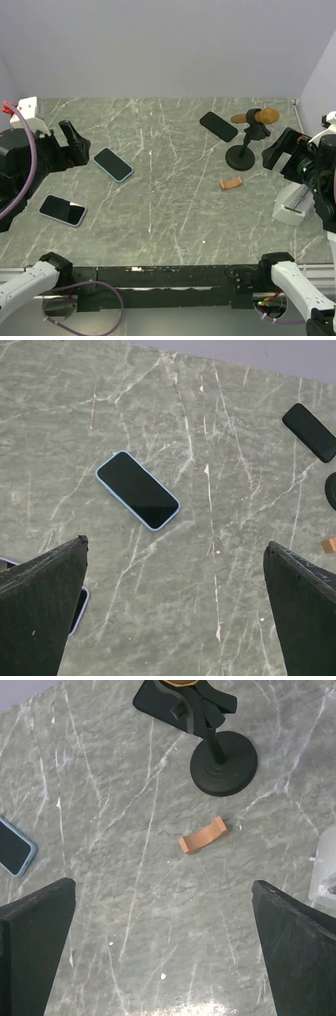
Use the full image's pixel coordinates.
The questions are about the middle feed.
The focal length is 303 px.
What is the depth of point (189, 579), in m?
0.523
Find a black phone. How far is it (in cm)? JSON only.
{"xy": [311, 432], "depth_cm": 70.1}
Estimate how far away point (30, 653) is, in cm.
9.6
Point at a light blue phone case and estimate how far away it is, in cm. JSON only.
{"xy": [138, 490], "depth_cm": 53.2}
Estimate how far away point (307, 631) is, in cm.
9.4
